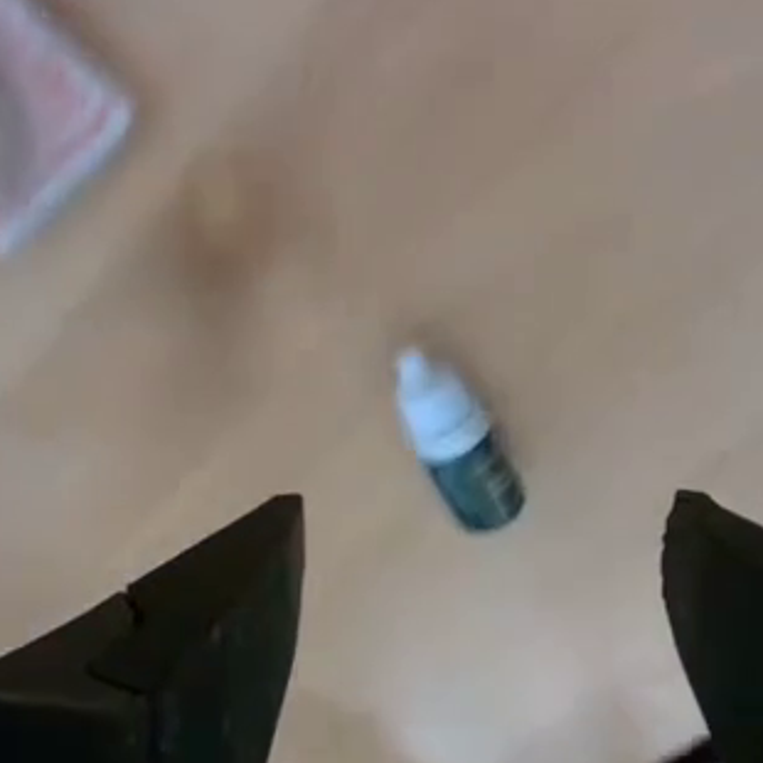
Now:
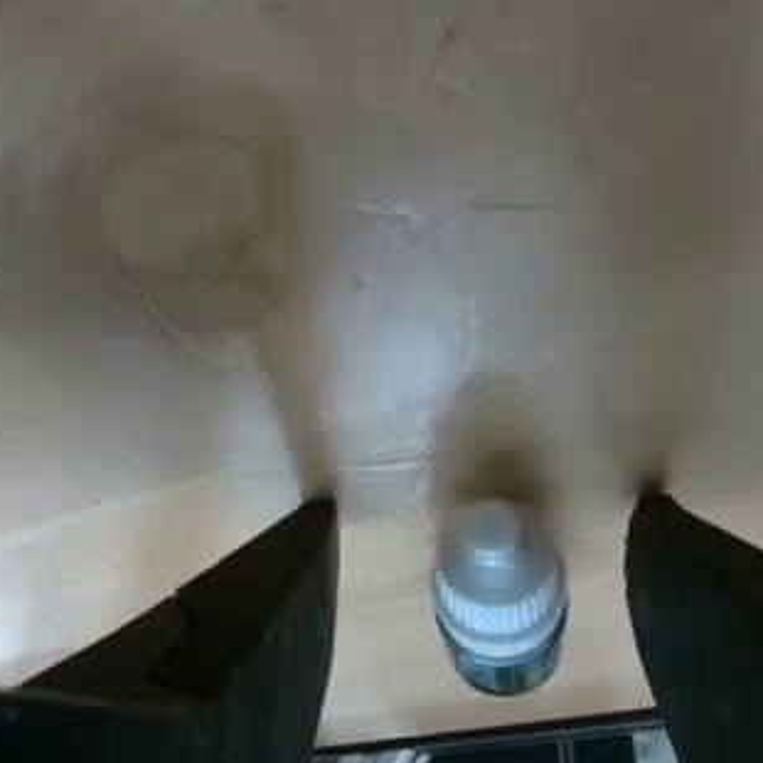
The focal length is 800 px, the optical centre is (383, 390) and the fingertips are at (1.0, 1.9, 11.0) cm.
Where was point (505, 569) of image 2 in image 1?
[411, 371]
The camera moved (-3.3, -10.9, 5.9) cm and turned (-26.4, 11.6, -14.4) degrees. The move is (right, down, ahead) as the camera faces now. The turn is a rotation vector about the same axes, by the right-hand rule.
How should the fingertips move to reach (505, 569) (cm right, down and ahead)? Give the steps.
In image 1: (411, 371)
Lens distortion: small
Without the rotation = (411, 371) rotated by (26.4, -11.6, 14.4) degrees = (296, -44)
Shift in y = -44 - 569 = -613 px
Pixels from centre = -44 - 390 = -434 px
Depth = (focal length * move down - pixels from centre * move ahead) / shift = (800 * (-10.9) - (-434) * 5.9) / (-613) = (-8720 - (-2560.6)) / (-613) = -6159.4 / (-613) = 10.0 cm
Right of the camera = (x - centre x) * depth / focal length = (505 - 383) * 10.0 / 800 = 1.5 cm
Down from the camera = (y - centre y) * depth / focal length = (569 - 390) * 10.0 / 800 = 2.2 cm
From the fingertips = (right, down, depth) - fingertips = (1.5, 2.2, 10.0) - (1.0, 1.9, 11.0) = (0.5, 0.3, -1.0) cm
Between the fingers? yes
